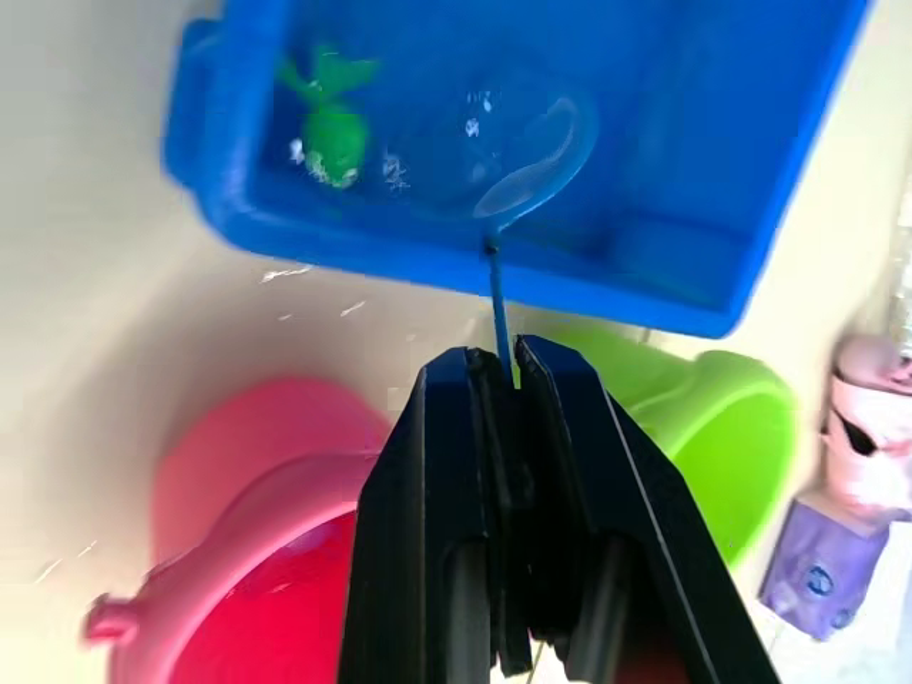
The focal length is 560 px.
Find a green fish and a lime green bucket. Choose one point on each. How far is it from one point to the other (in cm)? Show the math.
Green fish: at (337, 134), depth ~ 17.1 cm
Lime green bucket: at (717, 409), depth ~ 21.0 cm
Offset across the image ~ 16.3 cm
Depth offset = 21.0 - 17.1 = 3.9 cm
Straight-line distance = sqrt(offset across the image**2 + depth offset**2) = sqrt(16.3**2 + 3.9**2) = 16.8 cm
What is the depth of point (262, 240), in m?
0.121
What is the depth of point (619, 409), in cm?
6.9
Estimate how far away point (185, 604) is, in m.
0.121
